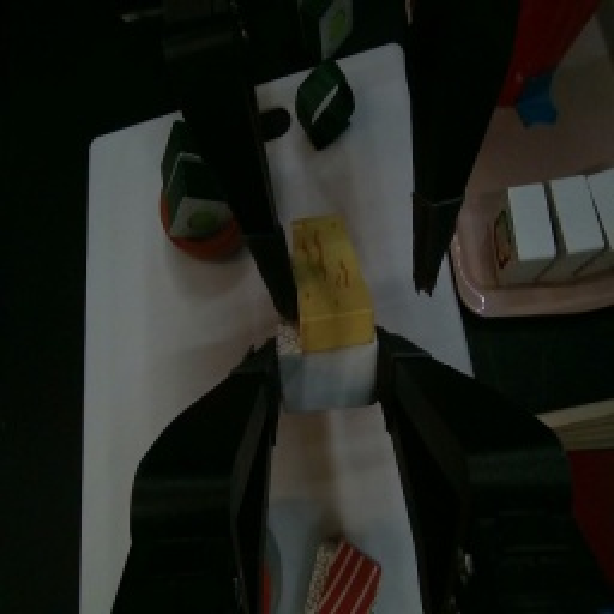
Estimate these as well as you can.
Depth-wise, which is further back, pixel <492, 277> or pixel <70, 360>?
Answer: pixel <70, 360>
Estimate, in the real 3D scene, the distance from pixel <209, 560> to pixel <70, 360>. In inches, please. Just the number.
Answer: 8.9
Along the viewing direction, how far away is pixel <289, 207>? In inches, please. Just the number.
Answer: 9.7
